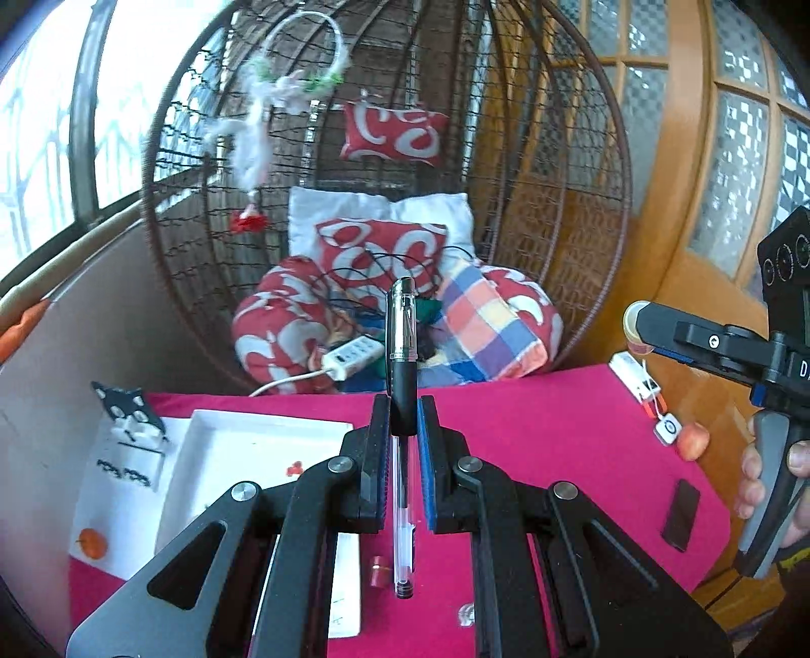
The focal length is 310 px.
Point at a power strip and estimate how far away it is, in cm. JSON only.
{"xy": [347, 359], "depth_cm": 54.9}
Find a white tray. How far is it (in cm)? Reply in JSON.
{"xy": [226, 448], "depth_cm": 39.3}
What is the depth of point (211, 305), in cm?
51.9
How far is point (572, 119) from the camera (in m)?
0.562
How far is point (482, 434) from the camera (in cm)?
49.0
